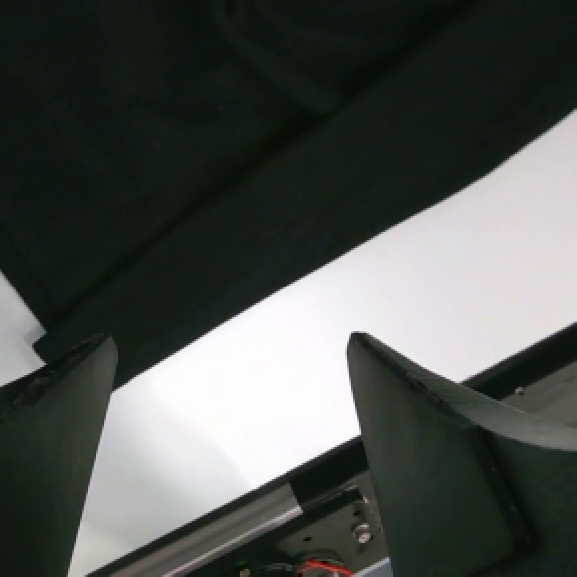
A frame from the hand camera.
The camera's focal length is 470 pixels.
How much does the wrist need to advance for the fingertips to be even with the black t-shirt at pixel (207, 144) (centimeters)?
8.3 cm in the pointing direction.
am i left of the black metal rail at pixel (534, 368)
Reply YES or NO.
YES
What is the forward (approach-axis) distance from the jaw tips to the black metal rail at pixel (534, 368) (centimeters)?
7.9 cm ahead.
